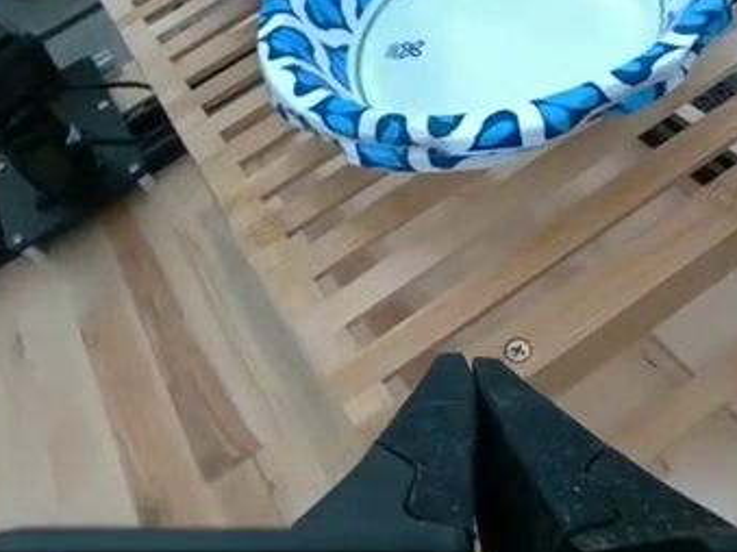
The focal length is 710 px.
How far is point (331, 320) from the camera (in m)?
0.258
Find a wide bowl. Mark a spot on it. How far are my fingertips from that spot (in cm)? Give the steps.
Where the fingertips would meet: at (473, 387), depth ≈ 10.9 cm
Wide bowl: at (503, 3), depth ≈ 31.4 cm
Forward = object depth − fingertip depth = 31.4 − 10.9 = 20.5 cm
Right of the fingertips ≈ 3.3 cm
Down from the fingertips ≈ -13.5 cm
Total distance = √(forward² + right² + down²) = √(20.5² + 3.3² + (-13.5)²) = 24.8 cm
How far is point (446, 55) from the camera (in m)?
0.308
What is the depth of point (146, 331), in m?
0.508
